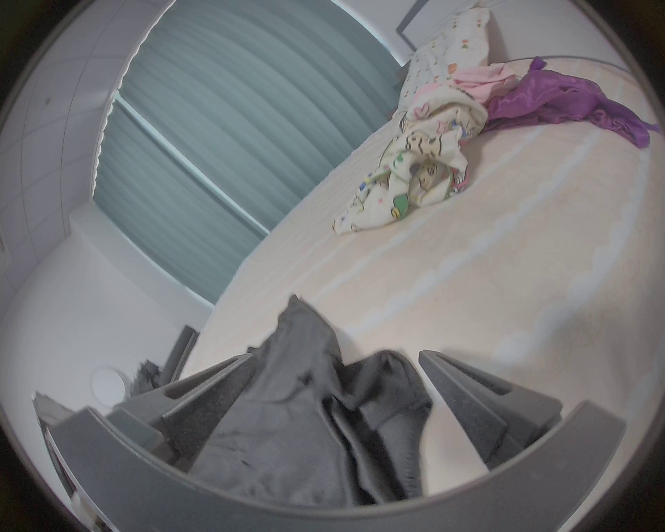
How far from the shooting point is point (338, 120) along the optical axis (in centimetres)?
112.1

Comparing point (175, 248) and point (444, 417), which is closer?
point (444, 417)

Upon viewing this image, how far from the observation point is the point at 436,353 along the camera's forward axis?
0.083 meters

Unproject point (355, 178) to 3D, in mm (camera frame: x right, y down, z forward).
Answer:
(73, -272, 520)

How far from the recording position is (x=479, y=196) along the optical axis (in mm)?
143

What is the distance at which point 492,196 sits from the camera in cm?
13.0

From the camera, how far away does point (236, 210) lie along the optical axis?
4.992 feet

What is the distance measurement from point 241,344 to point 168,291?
2.475m

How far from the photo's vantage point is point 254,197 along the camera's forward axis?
57.90 inches

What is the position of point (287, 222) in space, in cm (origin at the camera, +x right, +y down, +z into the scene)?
(-24.1, -23.8, 95.4)

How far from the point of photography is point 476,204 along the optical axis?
0.141 meters

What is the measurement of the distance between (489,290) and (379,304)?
0.306ft

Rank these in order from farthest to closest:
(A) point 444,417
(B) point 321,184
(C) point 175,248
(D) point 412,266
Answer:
(C) point 175,248 > (B) point 321,184 > (D) point 412,266 > (A) point 444,417

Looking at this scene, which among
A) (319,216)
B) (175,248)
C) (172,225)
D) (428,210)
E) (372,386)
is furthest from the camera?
(175,248)

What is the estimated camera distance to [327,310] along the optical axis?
214 mm

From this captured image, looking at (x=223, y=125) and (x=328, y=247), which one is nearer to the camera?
(x=328, y=247)

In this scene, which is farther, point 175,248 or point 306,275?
point 175,248

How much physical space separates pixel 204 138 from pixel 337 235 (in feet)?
5.526

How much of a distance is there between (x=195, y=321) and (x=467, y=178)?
2.792 meters

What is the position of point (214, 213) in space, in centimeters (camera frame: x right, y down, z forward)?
(-115.1, -51.9, 152.5)

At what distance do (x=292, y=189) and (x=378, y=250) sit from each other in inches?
56.68

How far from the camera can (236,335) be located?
0.421 m

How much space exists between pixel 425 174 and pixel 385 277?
12.6 cm
